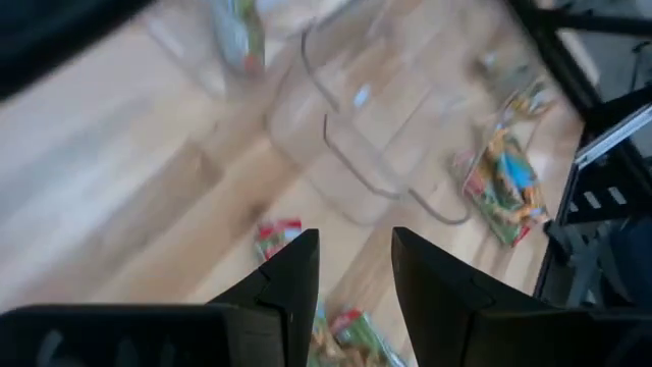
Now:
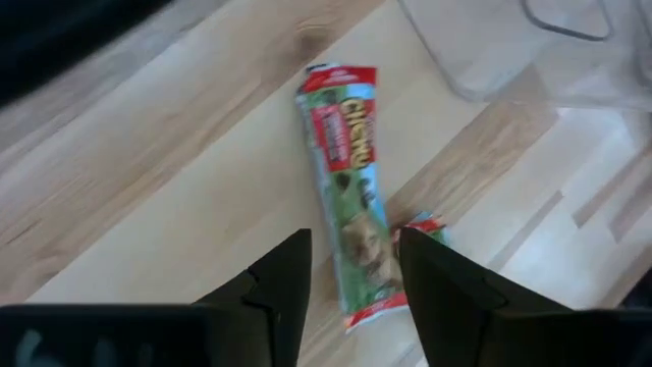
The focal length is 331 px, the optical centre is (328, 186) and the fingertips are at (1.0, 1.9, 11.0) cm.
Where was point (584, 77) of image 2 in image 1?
[432, 197]
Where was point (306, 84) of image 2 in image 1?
[259, 233]
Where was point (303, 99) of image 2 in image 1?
[258, 244]
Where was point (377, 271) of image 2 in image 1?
[325, 352]
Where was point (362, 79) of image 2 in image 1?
[292, 226]
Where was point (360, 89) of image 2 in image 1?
[292, 233]
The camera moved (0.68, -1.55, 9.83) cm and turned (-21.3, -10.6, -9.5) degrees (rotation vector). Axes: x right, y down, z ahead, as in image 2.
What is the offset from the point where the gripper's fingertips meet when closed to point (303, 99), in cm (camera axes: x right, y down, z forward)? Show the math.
Match in image 1: (258, 244)
Lens distortion: small
With the camera's turn undone = (258, 244) rotated by (21.3, 10.6, 9.5) degrees = (322, 113)
Shift in x = 322 - 303 = 19 px
Pixels from centre = 322 - 328 = -6 px
Depth = (focal length * move right - pixels from centre * move ahead) / shift = (331 * 0.68 - (-6) * 9.83) / 19 = (225.08 - (-58.98)) / 19 = 284.06 / 19 = 15.0 cm
Right of the camera = (x - centre x) * depth / focal length = (303 - 328) * 15.0 / 331 = -1.1 cm
Down from the camera = (y - centre y) * depth / focal length = (99 - 186) * 15.0 / 331 = -3.9 cm
From the fingertips = (right, down, depth) - fingertips = (-1.1, -3.9, 15.0) - (1.0, 1.9, 11.0) = (-2.1, -5.8, 4.0) cm
Is that point where the fingertips would close? no
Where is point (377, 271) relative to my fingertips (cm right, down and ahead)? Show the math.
Match in image 1: (325, 352)
Lens distortion: small
With the camera's turn undone = (325, 352) rotated by (21.3, 10.6, 9.5) degrees = (369, 220)
Shift in y = 220 - 271 = -51 px
Pixels from centre = 220 - 186 = 34 px
Depth = (focal length * move down - pixels from centre * move ahead) / shift = (331 * (-1.55) - 34 * 9.83) / (-51) = (-513.05 - 334.22) / (-51) = -847.27 / (-51) = 16.6 cm
Right of the camera = (x - centre x) * depth / focal length = (377 - 328) * 16.6 / 331 = 2.5 cm
Down from the camera = (y - centre y) * depth / focal length = (271 - 186) * 16.6 / 331 = 4.3 cm
From the fingertips = (right, down, depth) - fingertips = (2.5, 4.3, 16.6) - (1.0, 1.9, 11.0) = (1.5, 2.4, 5.6) cm
Is that point where the fingertips would close? no
